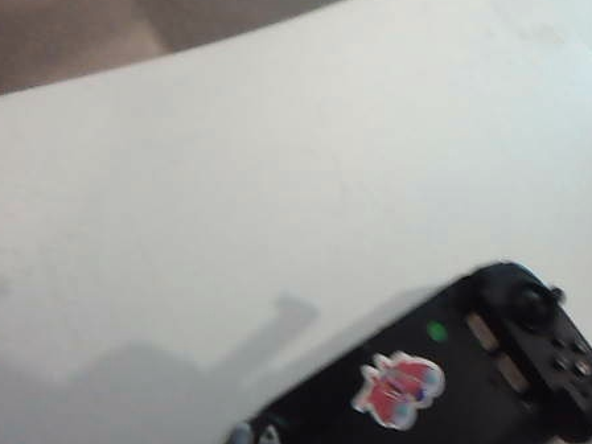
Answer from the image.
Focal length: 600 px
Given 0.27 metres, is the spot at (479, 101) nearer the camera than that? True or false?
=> false
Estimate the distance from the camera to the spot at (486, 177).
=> 0.423 metres
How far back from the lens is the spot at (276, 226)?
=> 0.350 metres
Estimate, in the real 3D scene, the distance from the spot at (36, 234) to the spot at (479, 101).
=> 0.325 metres
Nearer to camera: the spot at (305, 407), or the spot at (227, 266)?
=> the spot at (305, 407)
